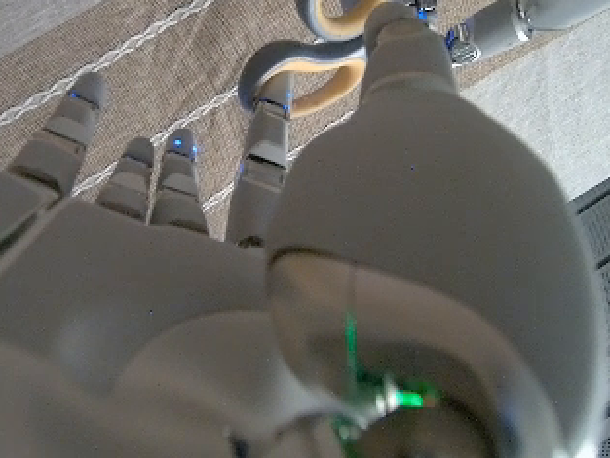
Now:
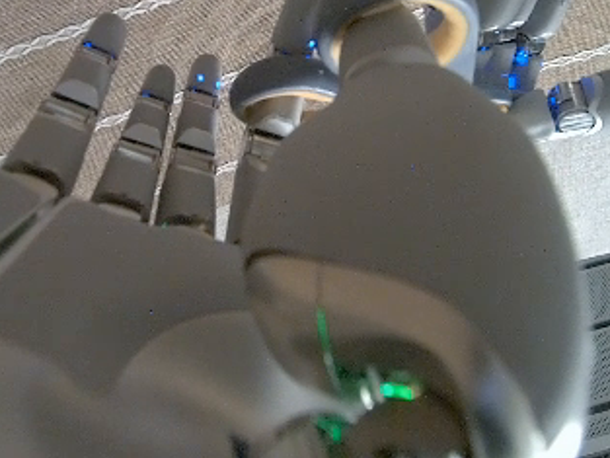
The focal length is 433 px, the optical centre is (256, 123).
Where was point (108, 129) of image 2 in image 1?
hidden
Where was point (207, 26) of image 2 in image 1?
[130, 91]
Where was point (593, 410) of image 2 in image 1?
hidden
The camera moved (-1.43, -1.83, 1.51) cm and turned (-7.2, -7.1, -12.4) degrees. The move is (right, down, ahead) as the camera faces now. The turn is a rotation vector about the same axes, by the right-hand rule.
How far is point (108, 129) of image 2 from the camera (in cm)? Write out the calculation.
Same point in image 1: hidden, so can't triangulate
Estimated depth ≈ 53.2 cm
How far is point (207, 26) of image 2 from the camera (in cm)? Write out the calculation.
Same point in image 1: (130, 91)
Lens distortion: small, but non-square pixels can throw off triangulation
Estimated depth ≈ 50.1 cm
